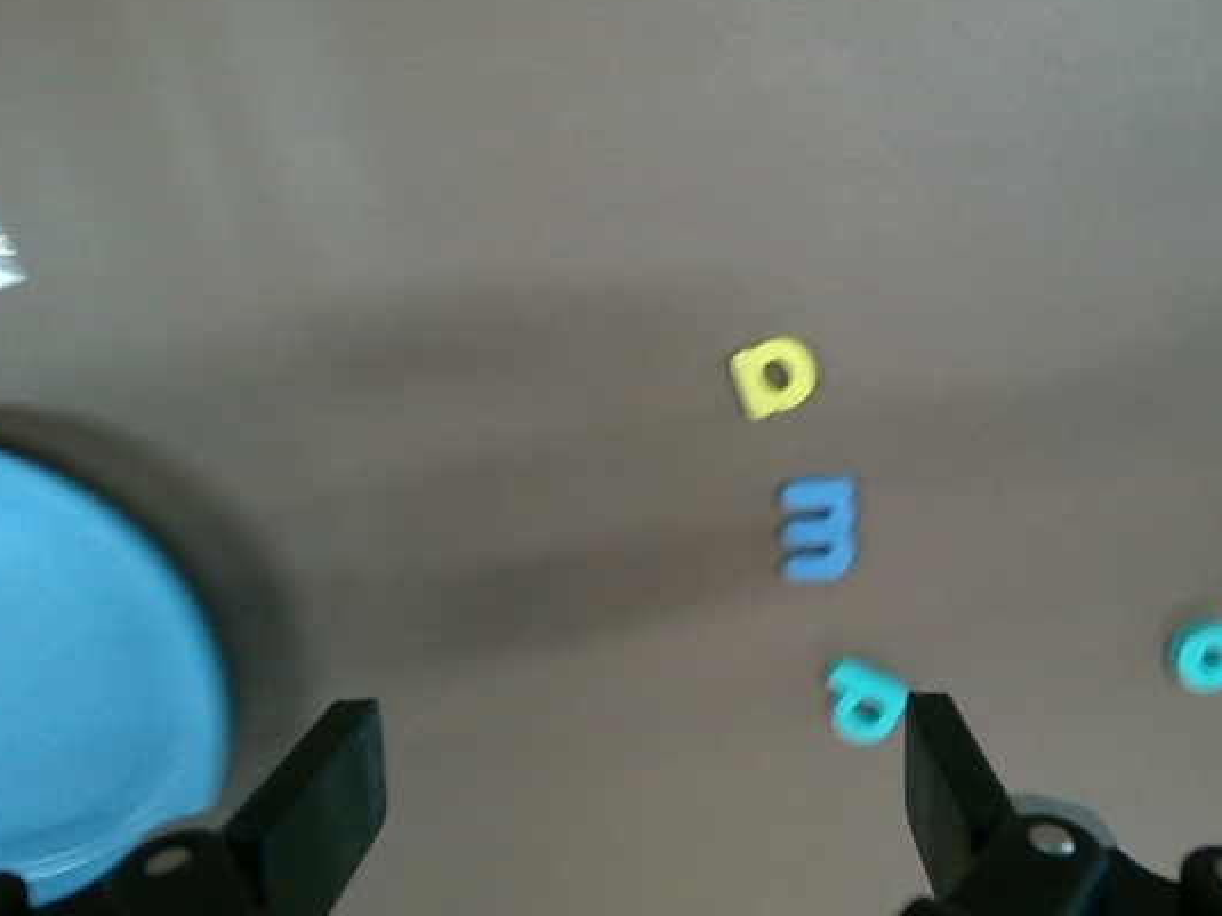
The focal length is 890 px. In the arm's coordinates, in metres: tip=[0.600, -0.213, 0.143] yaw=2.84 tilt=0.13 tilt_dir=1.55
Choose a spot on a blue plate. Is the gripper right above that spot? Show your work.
Blue plate: pixel (94, 675)
Where the gripper would land: (658, 460)
Error right in the image ≈ -0.203 m
Error up in the image ≈ -0.072 m
Image right, in the arm's axes = (cos(yaw), sin(yaw)) = (cos(2.84), sin(2.84)) = (-0.955, 0.297)
Image up, in the arm's axes = (-sin(yaw), cos(yaw)) = (-0.297, -0.955)
Move = error right * image right + error up * image up = -0.203 * (-0.955, 0.297) + (-0.072) * (-0.297, -0.955) = (0.215, 0.008) m
Target = tip + move = (0.600, -0.213) + (0.215, 0.008) = (0.815, -0.205) m
Length of the move = sqrt(0.215^2 + 0.008^2) = 0.215 m
Lined up (within 0.02 m)? 0.215 >= 0.02, so no
